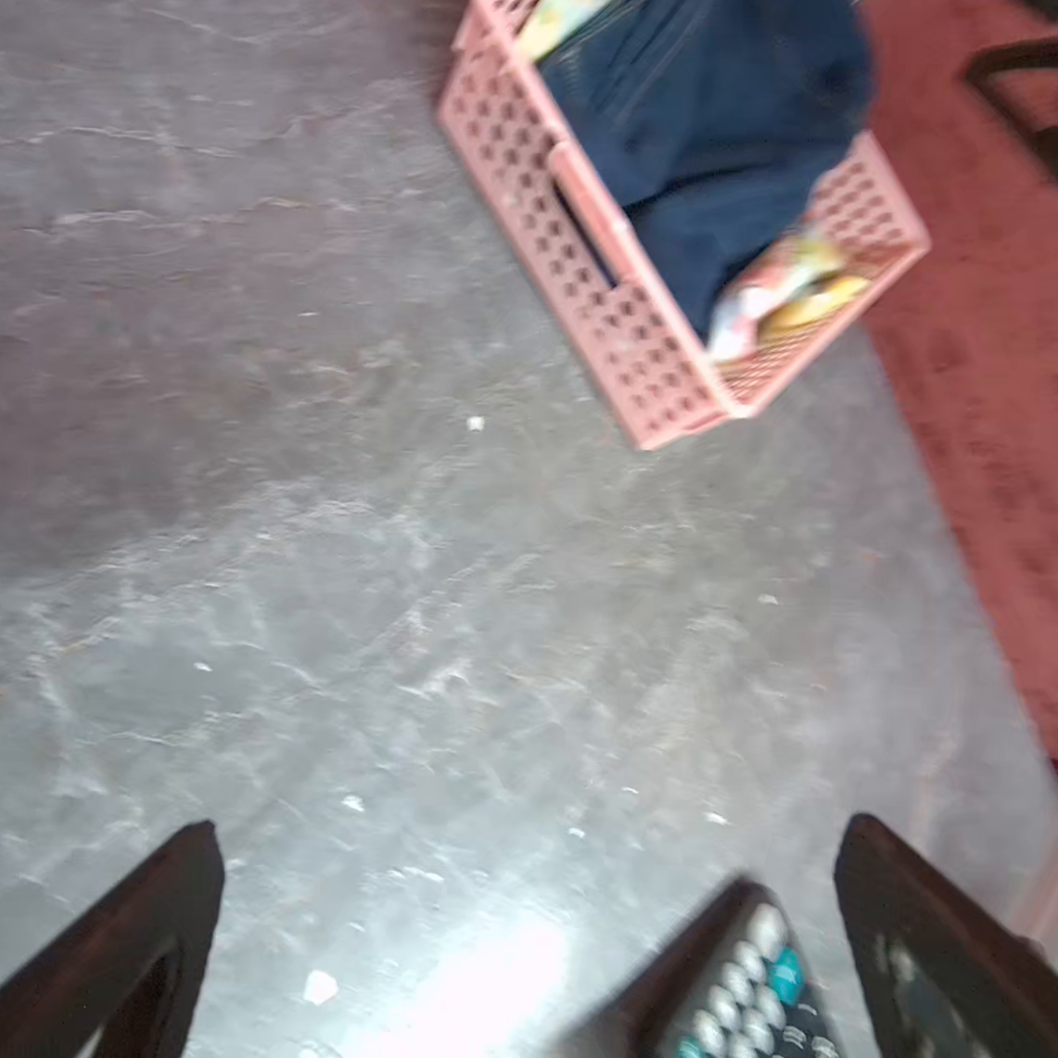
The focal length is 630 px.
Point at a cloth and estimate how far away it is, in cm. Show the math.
Position in the image: (760, 105)
Edges: (616, 0), (812, 184)
Apparent span = sqrt((812 - 616)**2 + (184 - 0)**2) = 269 px
Real span ~ 17.2 cm
Depth = focal length * real span / apparent span = 630 * 17.2 / 269 = 40.3 cm
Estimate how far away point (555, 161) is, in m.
0.321
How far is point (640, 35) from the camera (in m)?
0.366
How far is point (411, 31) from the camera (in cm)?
39.6
